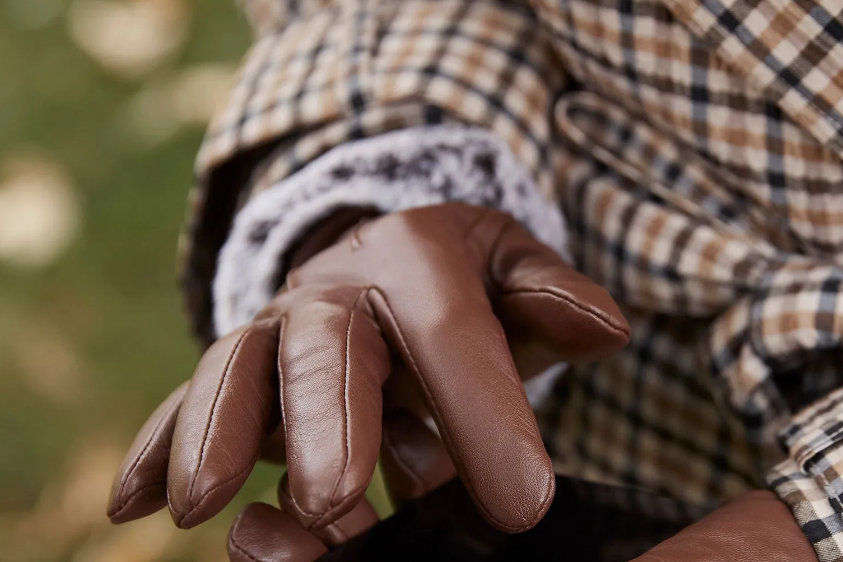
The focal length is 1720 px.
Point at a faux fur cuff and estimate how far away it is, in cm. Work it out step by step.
Position in the image: (375, 190)
Endpoints: (219, 252), (516, 159)
Size in pixels = sqrt((516 - 219)^2 + (252 - 159)^2) = 311 px
True size: about 8.0 cm
Distance = focal length * true size / size in pixels = 1720 * 8.0 / 311 = 44.2 cm
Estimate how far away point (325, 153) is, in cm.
45.0
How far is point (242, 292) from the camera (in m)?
0.452
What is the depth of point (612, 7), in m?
0.419
